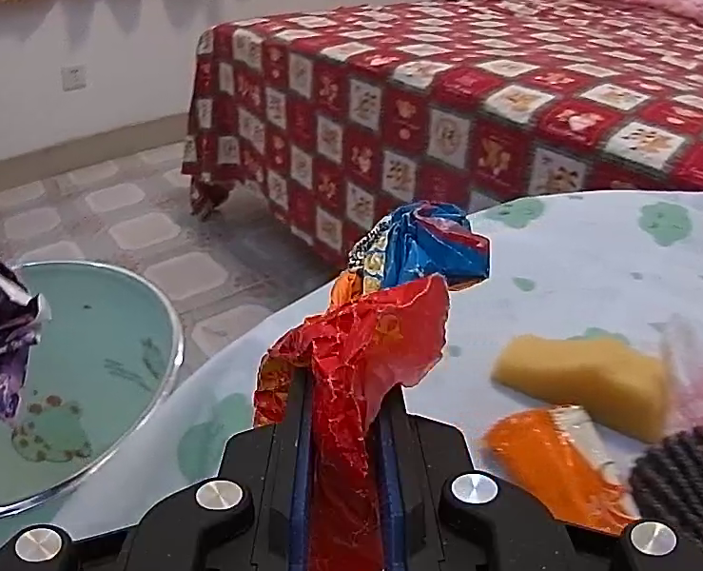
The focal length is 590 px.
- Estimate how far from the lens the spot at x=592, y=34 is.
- Around 1.23m.
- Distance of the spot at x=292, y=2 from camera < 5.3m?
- Yes
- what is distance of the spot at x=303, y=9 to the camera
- Its depth is about 2.34m.
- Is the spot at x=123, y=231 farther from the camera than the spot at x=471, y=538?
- Yes
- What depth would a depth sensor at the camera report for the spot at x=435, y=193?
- It's about 0.88m away.
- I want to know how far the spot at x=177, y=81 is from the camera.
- About 2.16m.
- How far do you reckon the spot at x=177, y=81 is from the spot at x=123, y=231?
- Around 0.83m.
